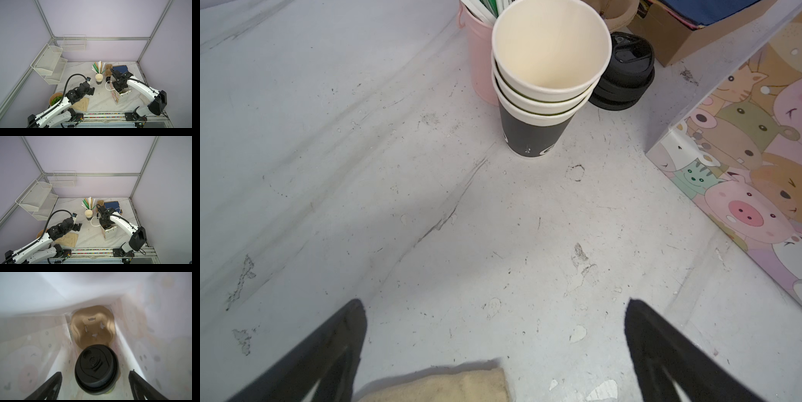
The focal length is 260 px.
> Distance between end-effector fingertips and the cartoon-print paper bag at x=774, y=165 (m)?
0.248
